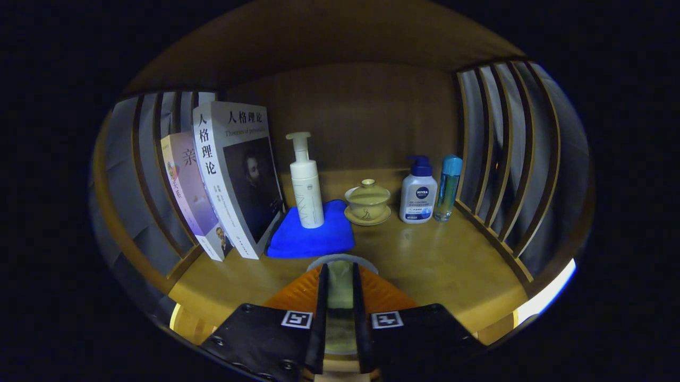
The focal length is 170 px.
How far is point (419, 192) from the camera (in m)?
0.271
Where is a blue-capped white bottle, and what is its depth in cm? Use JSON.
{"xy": [418, 184], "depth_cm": 26.5}
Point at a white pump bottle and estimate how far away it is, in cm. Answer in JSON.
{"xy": [303, 167], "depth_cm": 25.2}
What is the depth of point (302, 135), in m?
0.234
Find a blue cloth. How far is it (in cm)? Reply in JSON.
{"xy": [298, 242], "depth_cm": 24.7}
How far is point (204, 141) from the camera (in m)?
0.148
